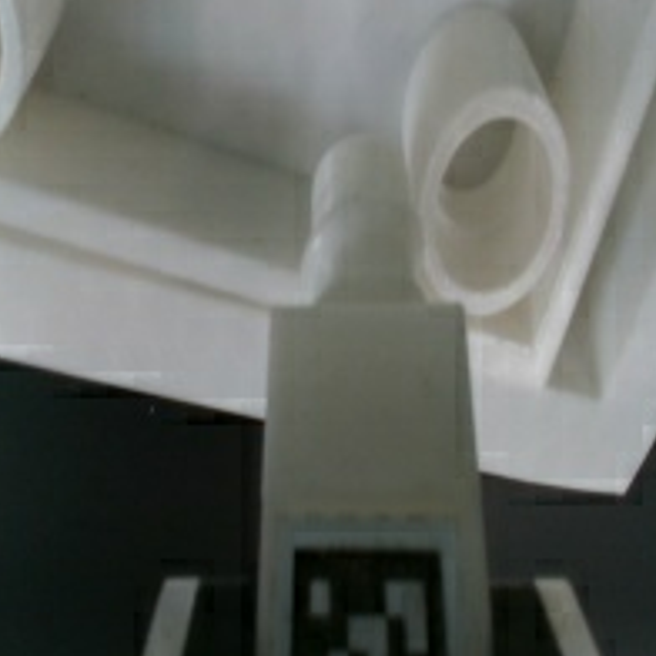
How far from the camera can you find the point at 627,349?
13.3 centimetres

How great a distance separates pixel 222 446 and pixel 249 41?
0.264 ft

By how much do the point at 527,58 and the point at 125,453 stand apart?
0.455 ft

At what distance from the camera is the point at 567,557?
203 millimetres

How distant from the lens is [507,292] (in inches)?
4.97

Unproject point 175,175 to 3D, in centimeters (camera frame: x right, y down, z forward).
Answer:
(-3.7, -2.1, 12.9)

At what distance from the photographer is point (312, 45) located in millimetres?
129

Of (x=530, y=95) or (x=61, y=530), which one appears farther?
(x=61, y=530)

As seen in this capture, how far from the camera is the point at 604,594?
211 mm

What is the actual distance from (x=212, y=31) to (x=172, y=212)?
0.087 ft

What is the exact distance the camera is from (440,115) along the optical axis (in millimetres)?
117

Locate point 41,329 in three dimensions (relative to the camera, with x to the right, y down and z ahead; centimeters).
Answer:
(-6.8, 0.0, 12.7)

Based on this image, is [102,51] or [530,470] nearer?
[102,51]

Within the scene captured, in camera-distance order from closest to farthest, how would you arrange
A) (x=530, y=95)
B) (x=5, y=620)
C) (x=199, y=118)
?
(x=530, y=95) → (x=199, y=118) → (x=5, y=620)

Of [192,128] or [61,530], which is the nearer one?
[192,128]

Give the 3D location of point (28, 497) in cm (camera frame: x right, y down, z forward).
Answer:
(-10.3, 3.3, 18.3)

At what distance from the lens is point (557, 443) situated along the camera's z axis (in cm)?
14.4

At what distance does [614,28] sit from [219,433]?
0.128m

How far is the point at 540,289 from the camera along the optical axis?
0.134 m

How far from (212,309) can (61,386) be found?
0.070 meters

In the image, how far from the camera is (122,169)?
0.126 m

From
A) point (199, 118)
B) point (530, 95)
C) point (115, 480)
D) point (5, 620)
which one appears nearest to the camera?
point (530, 95)

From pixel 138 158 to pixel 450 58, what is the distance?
75 millimetres
